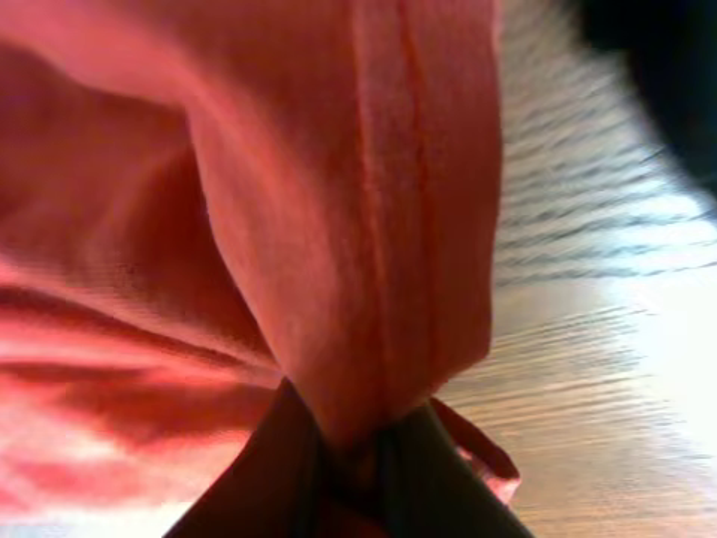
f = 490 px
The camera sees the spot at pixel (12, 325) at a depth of 129 millimetres.
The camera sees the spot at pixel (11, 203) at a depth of 115 millimetres.
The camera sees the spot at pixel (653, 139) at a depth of 91 millimetres.
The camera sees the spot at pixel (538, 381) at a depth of 125 millimetres.
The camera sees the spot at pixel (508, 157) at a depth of 98 millimetres.
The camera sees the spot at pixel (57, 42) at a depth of 94 millimetres.
